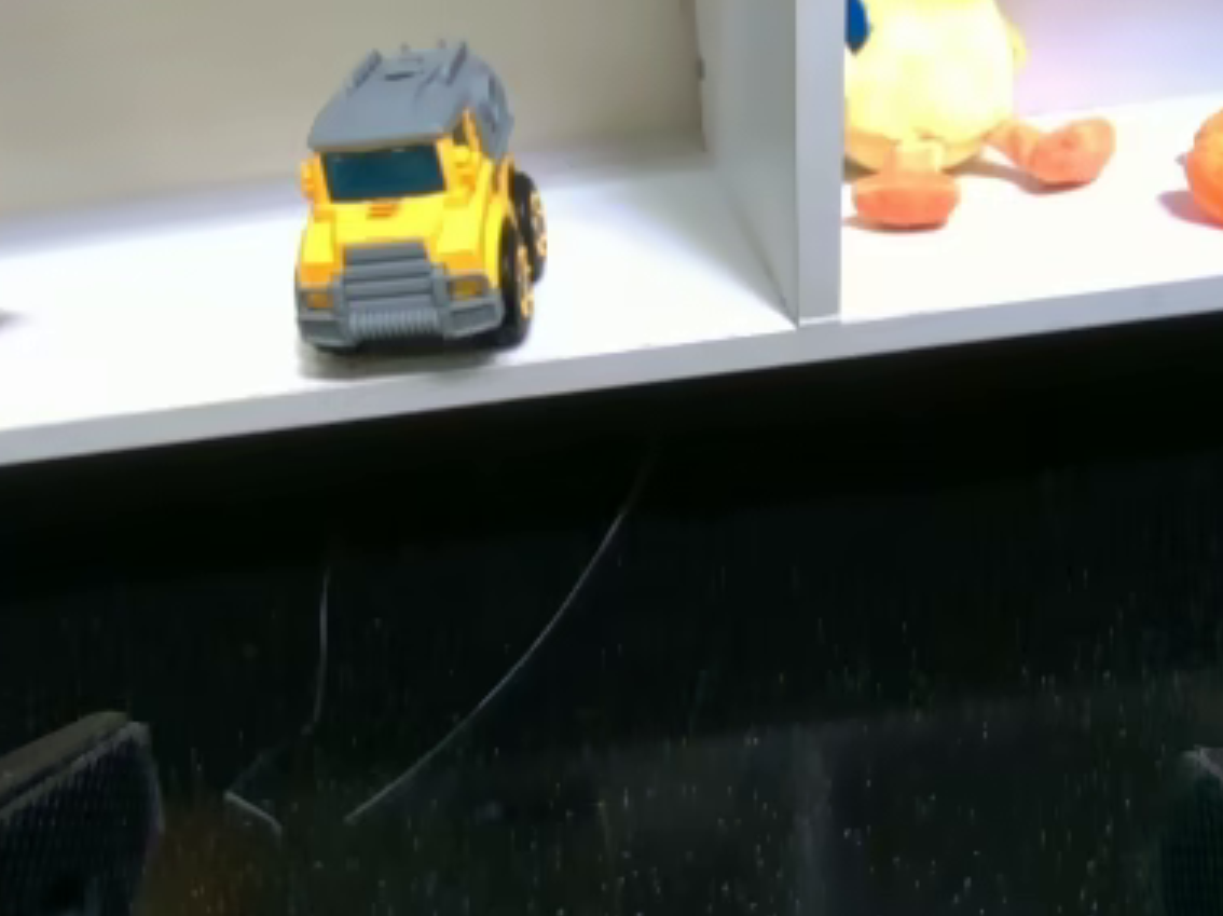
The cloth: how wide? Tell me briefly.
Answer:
No cloth in view, so I can't say.
Give your best guess for how wide the yellow truck is. Tell me briefly.
Answer:
About 7 centimetres, judging by the image.
